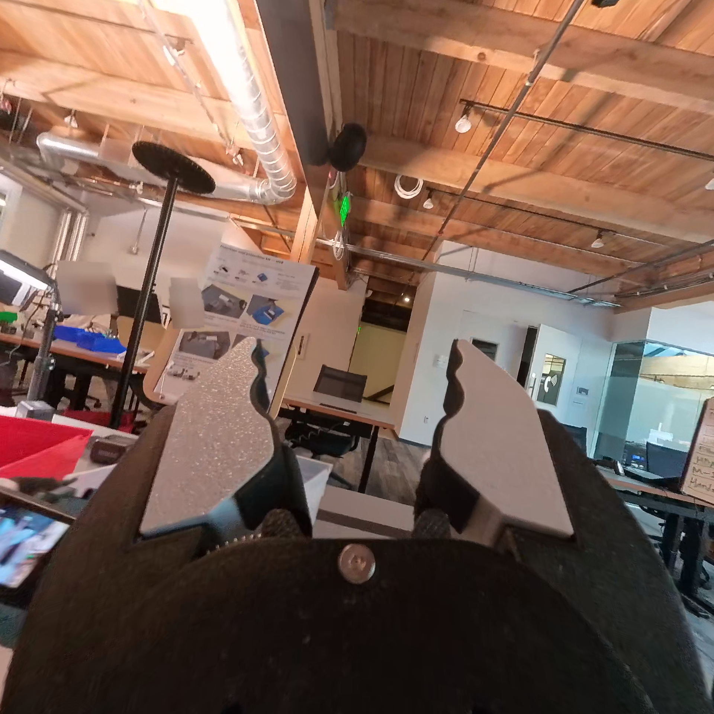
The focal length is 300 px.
shallower of the point at column 52, row 195 and the point at column 577, row 200 - The point at column 577, row 200
the point at column 237, row 106 camera distance - 2.11 m
the point at column 132, row 15 observed depth - 2.47 m
the point at column 681, row 243 observed depth - 3.69 m
distance from the point at column 681, row 243 to the point at column 577, row 200 - 1.85 m
nearest to cam (the point at column 76, row 66|the point at column 173, row 449) - The point at column 173, row 449
the point at column 52, row 195 / the point at column 237, row 106 distance - 4.27 m
